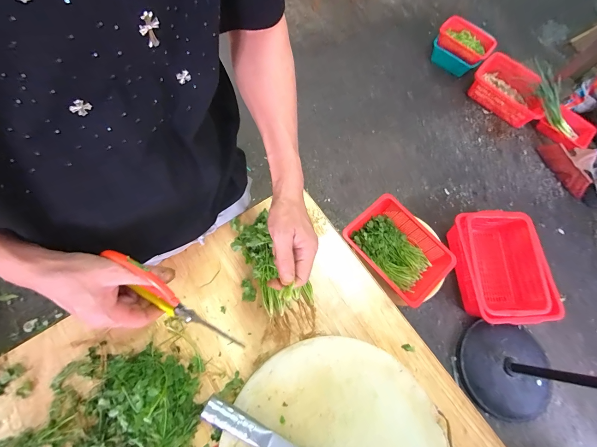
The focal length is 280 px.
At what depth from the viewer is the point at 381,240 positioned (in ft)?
2.89

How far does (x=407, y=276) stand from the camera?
0.87m

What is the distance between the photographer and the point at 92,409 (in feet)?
1.53

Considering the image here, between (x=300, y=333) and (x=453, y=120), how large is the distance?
1822mm

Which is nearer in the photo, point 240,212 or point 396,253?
point 240,212

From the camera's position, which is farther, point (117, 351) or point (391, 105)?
point (391, 105)

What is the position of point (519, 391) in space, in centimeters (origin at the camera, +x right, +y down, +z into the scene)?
(90.8, 69.0, 115.3)

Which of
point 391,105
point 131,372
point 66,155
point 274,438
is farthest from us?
point 391,105

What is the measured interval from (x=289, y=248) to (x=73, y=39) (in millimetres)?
271

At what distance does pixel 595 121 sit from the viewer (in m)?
1.70

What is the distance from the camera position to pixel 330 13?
2.07 metres

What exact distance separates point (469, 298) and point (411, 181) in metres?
0.68

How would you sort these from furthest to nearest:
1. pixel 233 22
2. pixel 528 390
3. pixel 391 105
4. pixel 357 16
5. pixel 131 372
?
pixel 357 16 → pixel 391 105 → pixel 528 390 → pixel 131 372 → pixel 233 22

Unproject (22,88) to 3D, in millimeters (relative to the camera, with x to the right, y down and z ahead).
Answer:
(-197, -96, 200)

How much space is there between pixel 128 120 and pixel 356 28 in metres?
2.27

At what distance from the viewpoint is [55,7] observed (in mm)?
171

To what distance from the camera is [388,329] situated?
0.56 m

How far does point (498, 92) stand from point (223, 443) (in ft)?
7.13

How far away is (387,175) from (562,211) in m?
0.97

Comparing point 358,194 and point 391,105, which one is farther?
point 391,105

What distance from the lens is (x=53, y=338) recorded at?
1.619 ft

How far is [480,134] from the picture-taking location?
69.29 inches

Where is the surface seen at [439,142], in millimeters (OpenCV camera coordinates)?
(866, -496, 1719)
